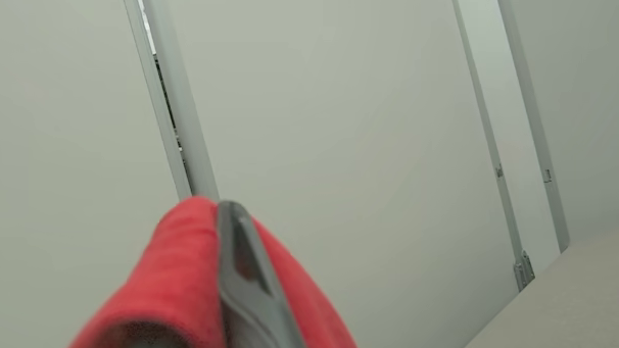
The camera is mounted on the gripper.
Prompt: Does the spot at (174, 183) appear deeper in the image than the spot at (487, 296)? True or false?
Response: False.

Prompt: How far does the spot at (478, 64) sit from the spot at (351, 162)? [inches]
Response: 25.8 inches.

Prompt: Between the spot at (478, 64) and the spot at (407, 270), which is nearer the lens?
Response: The spot at (407, 270).

